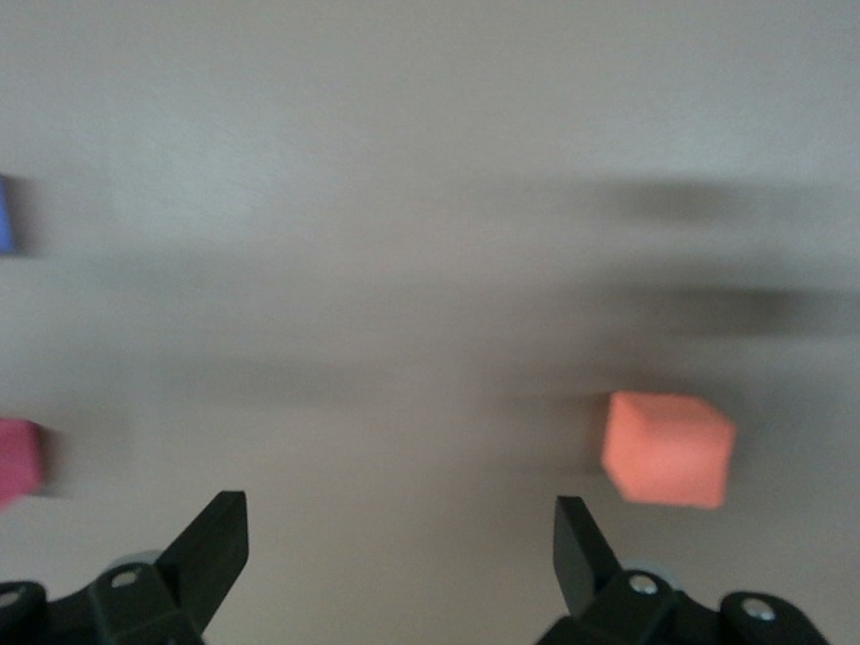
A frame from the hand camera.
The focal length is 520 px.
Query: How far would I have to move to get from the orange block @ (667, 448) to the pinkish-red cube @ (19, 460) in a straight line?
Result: 501 millimetres
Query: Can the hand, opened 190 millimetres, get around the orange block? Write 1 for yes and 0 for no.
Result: 1
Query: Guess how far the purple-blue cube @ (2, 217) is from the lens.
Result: Close to 396 millimetres.
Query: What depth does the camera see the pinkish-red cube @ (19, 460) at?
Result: About 423 millimetres from the camera.
